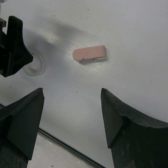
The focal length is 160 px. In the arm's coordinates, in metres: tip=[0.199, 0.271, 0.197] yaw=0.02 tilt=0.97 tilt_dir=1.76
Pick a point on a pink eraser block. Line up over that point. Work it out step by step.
Pink eraser block: pixel (89, 53)
Where the gripper would land: (97, 88)
Gap right in the image ~ -0.010 m
Gap up in the image ~ 0.066 m
Image right, in the arm's axes = (cos(yaw), sin(yaw)) = (cos(0.02), sin(0.02)) = (1.000, 0.020)
Image up, in the arm's axes = (-sin(yaw), cos(yaw)) = (-0.020, 1.000)
Move = gap right * image right + gap up * image up = -0.010 * (1.000, 0.020) + 0.066 * (-0.020, 1.000) = (-0.011, 0.066) m
Target = tip + move = (0.199, 0.271) + (-0.011, 0.066) = (0.188, 0.337) m
Length of the move = sqrt((-0.011)**2 + 0.066**2) = 0.067 m
Lined up before the move (within 0.02 m)? 0.067 >= 0.02, so no
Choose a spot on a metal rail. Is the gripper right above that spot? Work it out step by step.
Metal rail: pixel (66, 145)
Where the gripper would land: (97, 88)
Gap right in the image ~ -0.066 m
Gap up in the image ~ -0.122 m
Image right, in the arm's axes = (cos(yaw), sin(yaw)) = (cos(0.02), sin(0.02)) = (1.000, 0.020)
Image up, in the arm's axes = (-sin(yaw), cos(yaw)) = (-0.020, 1.000)
Move = gap right * image right + gap up * image up = -0.066 * (1.000, 0.020) + (-0.122) * (-0.020, 1.000) = (-0.064, -0.123) m
Target = tip + move = (0.199, 0.271) + (-0.064, -0.123) = (0.135, 0.148) m
Length of the move = sqrt((-0.064)**2 + (-0.123)**2) = 0.139 m
Lined up (within 0.02 m)? 0.139 >= 0.02, so no
